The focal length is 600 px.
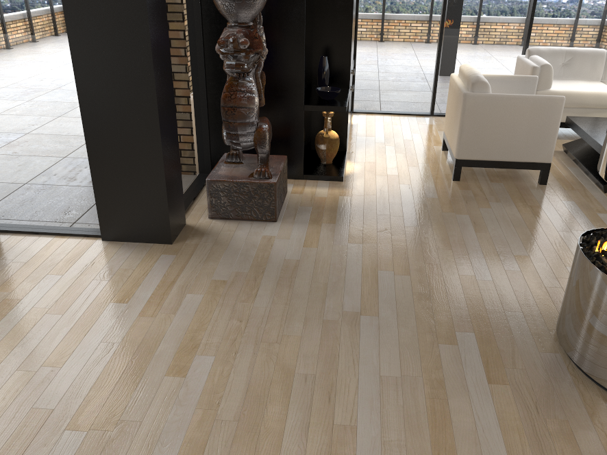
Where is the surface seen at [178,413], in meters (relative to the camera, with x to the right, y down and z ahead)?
(-0.54, 0.80, 2.53)

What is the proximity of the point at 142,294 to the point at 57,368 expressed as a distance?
755 mm

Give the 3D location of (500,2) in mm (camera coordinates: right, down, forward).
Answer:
(2216, -2511, 7105)

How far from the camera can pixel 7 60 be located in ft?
12.6

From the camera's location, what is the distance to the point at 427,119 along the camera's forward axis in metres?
7.45

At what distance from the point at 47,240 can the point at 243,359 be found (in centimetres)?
198

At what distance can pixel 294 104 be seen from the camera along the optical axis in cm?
512

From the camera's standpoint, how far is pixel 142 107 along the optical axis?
3.76 m

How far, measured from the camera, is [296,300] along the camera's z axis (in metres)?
3.44

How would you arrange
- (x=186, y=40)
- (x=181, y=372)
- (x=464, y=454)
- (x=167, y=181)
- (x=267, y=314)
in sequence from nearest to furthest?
(x=464, y=454)
(x=181, y=372)
(x=267, y=314)
(x=167, y=181)
(x=186, y=40)

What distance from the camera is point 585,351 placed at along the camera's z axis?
2.77 m

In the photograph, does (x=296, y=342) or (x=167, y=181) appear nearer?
(x=296, y=342)

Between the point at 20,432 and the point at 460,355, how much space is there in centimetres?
203

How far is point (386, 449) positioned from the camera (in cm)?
234

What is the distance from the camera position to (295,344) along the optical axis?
3026 mm

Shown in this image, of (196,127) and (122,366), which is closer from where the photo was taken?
(122,366)

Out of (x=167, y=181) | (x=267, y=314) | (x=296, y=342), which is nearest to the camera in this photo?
(x=296, y=342)

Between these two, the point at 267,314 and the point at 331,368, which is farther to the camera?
the point at 267,314

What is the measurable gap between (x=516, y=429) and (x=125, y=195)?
277 cm

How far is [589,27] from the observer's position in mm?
7112

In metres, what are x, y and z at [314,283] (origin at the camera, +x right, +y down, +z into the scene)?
(0.06, 0.34, 3.63)

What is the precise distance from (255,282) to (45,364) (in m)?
1.27

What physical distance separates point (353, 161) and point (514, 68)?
278 cm
